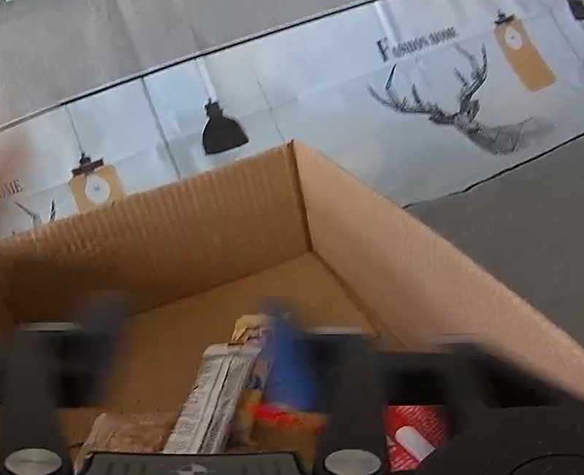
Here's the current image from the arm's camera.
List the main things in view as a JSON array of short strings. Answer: ["cardboard box", "silver-white wrapped bar", "brown packet", "red patterned item", "wall covering with deer and lamp prints", "gripper"]
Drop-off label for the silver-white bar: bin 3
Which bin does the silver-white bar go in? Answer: Bin 3
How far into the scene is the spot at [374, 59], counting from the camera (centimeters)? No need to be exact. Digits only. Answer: 68
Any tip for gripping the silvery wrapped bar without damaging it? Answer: Grip gently across its narrow sides
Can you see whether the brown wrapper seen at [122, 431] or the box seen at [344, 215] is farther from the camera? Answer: box
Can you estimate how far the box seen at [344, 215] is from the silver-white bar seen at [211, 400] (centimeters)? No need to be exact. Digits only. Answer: 16
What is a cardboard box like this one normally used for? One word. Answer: storage
